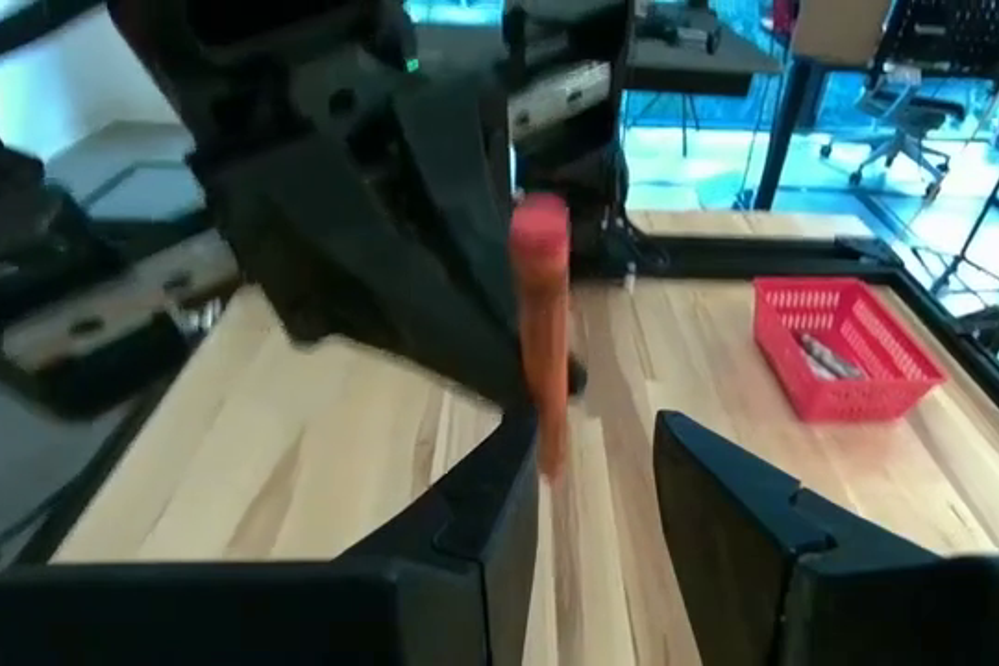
How far the fingers are from the red-orange crayon seen at (539, 239), in cm? Tell me briefly. Something like 4.0 centimetres.
